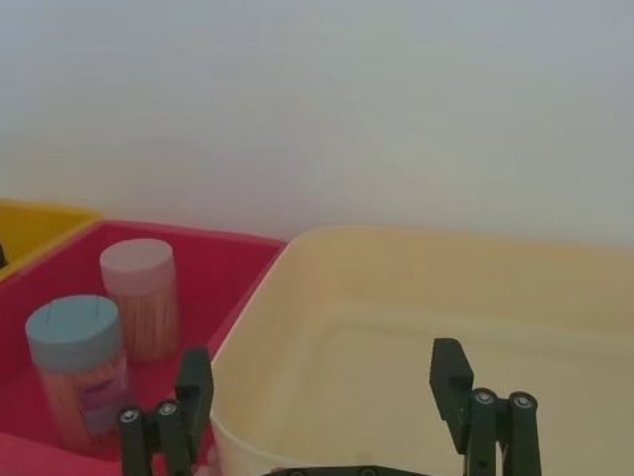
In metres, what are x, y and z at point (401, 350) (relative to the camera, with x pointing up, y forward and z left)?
(-0.082, 0.379, -0.061)

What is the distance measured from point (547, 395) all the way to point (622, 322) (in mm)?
89

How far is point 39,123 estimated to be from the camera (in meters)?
0.491

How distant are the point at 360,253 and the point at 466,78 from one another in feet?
0.476

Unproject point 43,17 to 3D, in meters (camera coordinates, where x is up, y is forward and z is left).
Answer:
(0.187, 0.439, 0.232)

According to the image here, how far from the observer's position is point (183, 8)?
39.6cm

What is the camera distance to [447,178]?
393 millimetres

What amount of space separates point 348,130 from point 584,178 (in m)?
0.169

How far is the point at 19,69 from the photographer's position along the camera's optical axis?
18.55 inches

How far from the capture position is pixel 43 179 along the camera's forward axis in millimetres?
519

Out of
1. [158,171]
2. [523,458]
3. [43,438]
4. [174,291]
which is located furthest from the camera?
[158,171]

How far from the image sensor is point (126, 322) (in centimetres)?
35.5

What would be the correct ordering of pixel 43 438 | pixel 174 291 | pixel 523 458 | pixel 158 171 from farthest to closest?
1. pixel 158 171
2. pixel 174 291
3. pixel 43 438
4. pixel 523 458

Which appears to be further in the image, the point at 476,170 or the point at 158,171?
the point at 158,171

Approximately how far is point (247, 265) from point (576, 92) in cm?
26.0

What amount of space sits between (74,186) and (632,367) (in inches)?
19.61

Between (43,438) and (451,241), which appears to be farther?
(451,241)

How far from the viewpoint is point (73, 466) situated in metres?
0.210

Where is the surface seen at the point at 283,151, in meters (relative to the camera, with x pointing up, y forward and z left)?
(0.069, 0.424, 0.027)

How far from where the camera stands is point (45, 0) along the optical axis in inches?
16.91

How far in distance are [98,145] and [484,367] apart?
1.250 ft

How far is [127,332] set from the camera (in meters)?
0.357
